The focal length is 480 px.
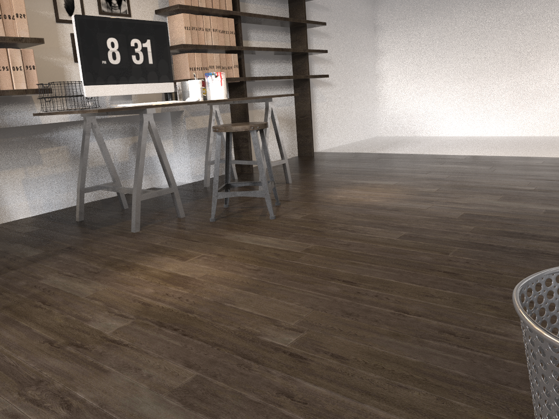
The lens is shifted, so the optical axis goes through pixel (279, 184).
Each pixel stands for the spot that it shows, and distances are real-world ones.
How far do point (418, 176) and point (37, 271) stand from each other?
257 cm

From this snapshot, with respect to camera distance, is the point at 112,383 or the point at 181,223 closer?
the point at 112,383

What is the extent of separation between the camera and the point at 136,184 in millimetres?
2577

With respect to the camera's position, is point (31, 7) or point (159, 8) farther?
point (159, 8)

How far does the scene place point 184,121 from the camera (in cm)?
391

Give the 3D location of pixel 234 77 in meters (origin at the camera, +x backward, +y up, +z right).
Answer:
(-3.93, 0.87, -0.37)

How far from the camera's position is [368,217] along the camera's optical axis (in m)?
2.54

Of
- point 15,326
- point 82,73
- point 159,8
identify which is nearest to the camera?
point 15,326

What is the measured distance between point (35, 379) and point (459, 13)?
5.74 meters

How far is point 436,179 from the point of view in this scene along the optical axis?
11.1 feet

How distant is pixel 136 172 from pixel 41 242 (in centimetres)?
60

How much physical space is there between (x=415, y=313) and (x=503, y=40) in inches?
193

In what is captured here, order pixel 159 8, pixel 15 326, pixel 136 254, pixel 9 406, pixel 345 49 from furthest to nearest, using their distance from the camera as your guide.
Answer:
pixel 345 49, pixel 159 8, pixel 136 254, pixel 15 326, pixel 9 406

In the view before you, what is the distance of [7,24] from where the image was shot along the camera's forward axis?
101 inches

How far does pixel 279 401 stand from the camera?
1089 millimetres

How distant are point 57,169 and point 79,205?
51 cm

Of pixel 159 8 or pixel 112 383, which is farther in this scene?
pixel 159 8

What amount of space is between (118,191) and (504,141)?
4.07 metres

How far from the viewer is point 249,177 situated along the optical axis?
4023 millimetres

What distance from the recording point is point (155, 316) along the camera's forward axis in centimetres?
156

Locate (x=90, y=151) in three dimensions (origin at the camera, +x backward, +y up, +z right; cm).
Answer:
(-345, 23, -135)

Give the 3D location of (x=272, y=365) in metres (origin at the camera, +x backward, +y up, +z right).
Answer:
(-1.24, -0.46, -0.02)

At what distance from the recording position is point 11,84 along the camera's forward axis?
2.60m
